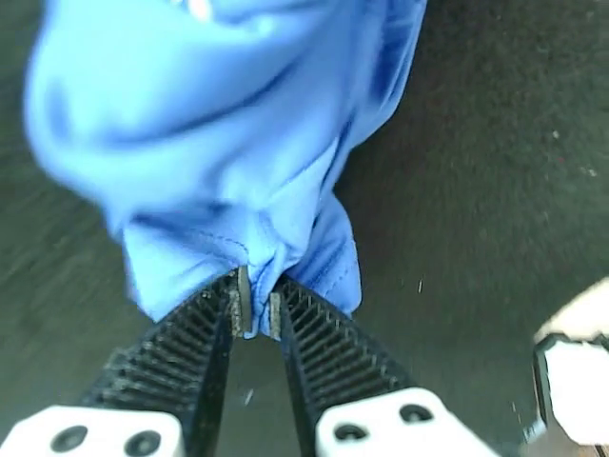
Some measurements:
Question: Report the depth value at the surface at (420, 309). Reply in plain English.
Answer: Along the camera's viewing axis, the surface at (420, 309) is 19.2 cm out.

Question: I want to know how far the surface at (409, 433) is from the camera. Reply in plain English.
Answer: In camera coordinates, the surface at (409, 433) has a depth of 7.2 cm.

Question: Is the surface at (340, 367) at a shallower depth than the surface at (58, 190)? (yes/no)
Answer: Yes.

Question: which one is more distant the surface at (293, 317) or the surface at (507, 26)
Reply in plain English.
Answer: Between the surface at (293, 317) and the surface at (507, 26), the greater distance from the camera belongs to the surface at (507, 26).

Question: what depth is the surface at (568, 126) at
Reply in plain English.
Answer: Along the camera's viewing axis, the surface at (568, 126) is 16.1 cm out.

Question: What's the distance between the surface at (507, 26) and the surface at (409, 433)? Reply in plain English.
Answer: Between the surface at (507, 26) and the surface at (409, 433), the distance is 13.9 cm.

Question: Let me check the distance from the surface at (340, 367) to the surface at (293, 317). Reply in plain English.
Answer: Measured point to point, the surface at (340, 367) and the surface at (293, 317) are 2.3 cm apart.

